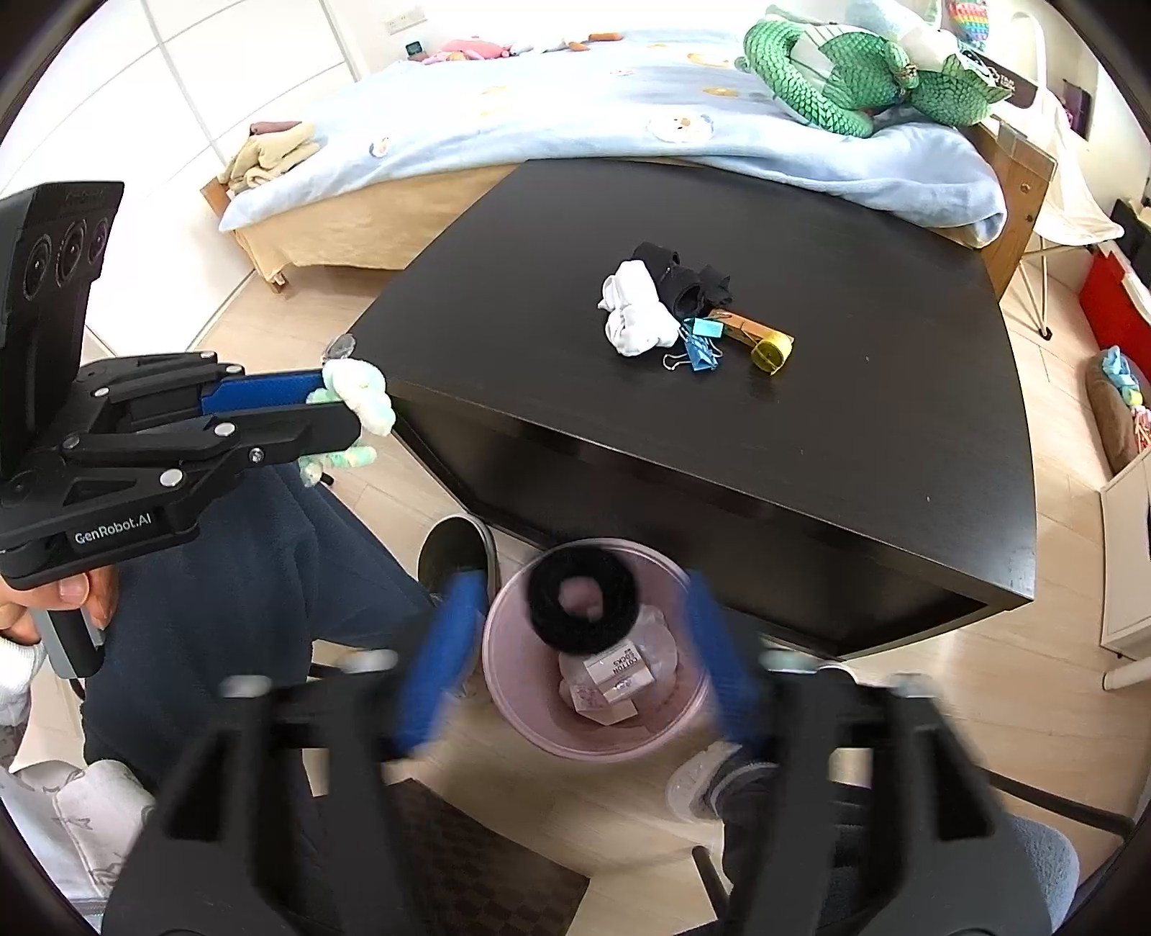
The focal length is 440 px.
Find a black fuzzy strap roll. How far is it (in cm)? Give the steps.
Location: (613, 583)
Opposite edges: (527, 600), (638, 600)
Apparent size = 638 - 527 = 111 px
True size: about 10.9 cm
Depth = focal length * true size / apparent size = 440 * 10.9 / 111 = 43.2 cm
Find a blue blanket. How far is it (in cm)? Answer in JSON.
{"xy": [669, 92], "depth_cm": 54.2}
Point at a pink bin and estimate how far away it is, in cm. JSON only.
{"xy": [521, 667], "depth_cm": 44.0}
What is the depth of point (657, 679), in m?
0.49
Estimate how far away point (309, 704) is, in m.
0.07
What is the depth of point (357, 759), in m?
0.05
